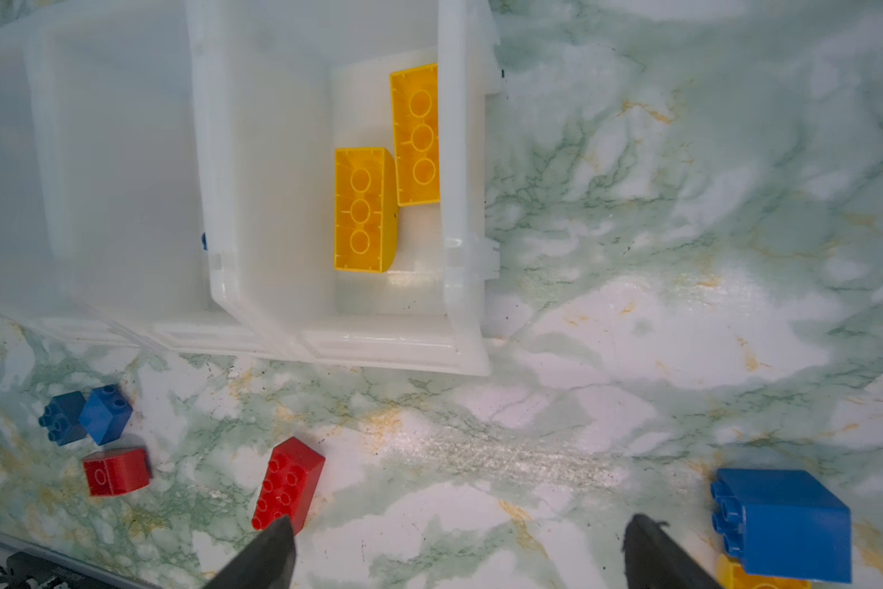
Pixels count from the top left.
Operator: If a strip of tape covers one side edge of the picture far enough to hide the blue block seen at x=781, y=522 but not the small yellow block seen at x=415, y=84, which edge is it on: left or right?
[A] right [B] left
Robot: [A] right
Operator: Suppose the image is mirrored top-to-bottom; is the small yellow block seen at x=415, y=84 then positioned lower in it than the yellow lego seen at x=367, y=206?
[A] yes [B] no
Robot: [A] yes
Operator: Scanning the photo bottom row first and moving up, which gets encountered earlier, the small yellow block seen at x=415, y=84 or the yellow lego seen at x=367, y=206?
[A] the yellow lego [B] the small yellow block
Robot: [A] the yellow lego
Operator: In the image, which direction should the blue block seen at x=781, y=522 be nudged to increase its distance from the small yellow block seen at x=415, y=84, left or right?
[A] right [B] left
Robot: [A] right
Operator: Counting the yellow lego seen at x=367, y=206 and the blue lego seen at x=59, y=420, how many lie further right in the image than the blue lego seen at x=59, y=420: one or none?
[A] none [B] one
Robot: [B] one
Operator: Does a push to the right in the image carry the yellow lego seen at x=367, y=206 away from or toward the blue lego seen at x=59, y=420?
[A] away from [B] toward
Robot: [A] away from
